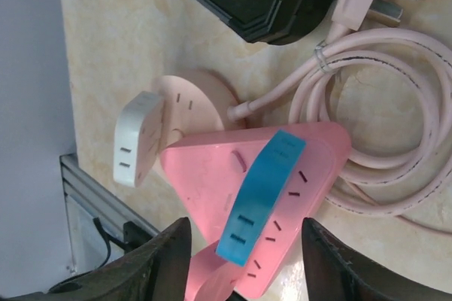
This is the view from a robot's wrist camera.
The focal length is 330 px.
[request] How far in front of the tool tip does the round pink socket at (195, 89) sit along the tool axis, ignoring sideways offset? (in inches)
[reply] 4.9 in
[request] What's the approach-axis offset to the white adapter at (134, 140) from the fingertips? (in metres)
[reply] 0.079 m
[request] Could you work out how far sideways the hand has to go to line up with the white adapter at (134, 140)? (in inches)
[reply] left by 3.0 in
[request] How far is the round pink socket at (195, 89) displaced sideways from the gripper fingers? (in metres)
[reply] left by 0.040 m
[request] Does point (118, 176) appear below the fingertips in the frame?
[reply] no
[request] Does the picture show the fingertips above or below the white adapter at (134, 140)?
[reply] below
